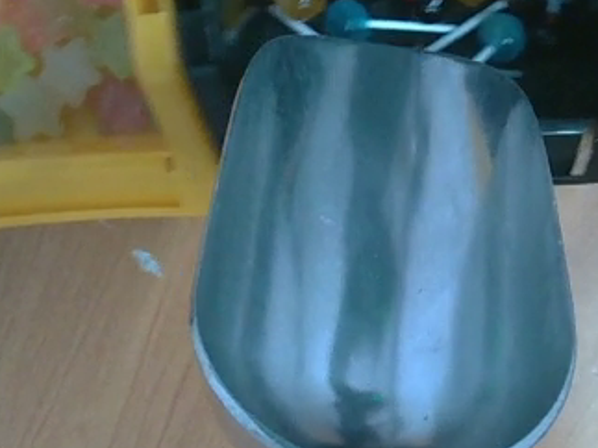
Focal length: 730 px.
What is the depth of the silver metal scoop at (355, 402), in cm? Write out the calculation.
Real size: about 4.8 cm
Edges: (204, 372), (538, 439)
Size in the image = sqrt((538 - 204)^2 + (439 - 372)^2) = 341 px
Depth = focal length * real size / size in the image = 730 * 4.8 / 341 = 10.3 cm
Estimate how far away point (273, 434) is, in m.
0.10
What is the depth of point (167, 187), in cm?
22.6
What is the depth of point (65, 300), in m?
0.27
